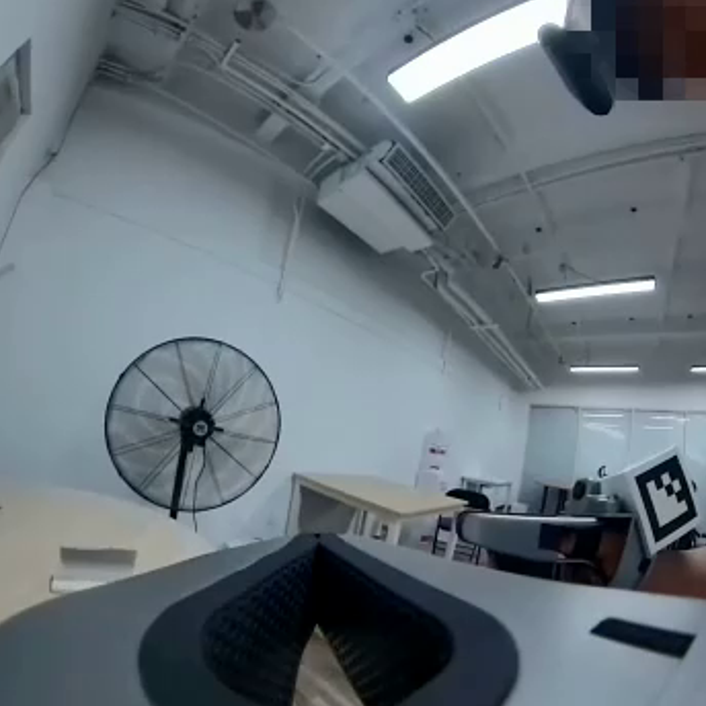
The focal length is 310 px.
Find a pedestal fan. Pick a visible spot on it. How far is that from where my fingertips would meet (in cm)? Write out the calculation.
Where the fingertips would meet: pixel (335, 522), depth ≈ 11.0 cm
Pedestal fan: pixel (191, 395), depth ≈ 134.9 cm
Ahead = object depth - fingertip depth = 134.9 - 11.0 = 123.9 cm
Right of the fingertips ≈ -56.3 cm
Down from the fingertips ≈ 1.4 cm
Total distance = √(ahead² + right² + down²) = √(123.9² + (-56.3)² + 1.4²) = 136.1 cm
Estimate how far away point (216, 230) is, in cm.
205.5
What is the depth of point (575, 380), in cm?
558.7
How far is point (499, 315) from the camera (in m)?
4.506
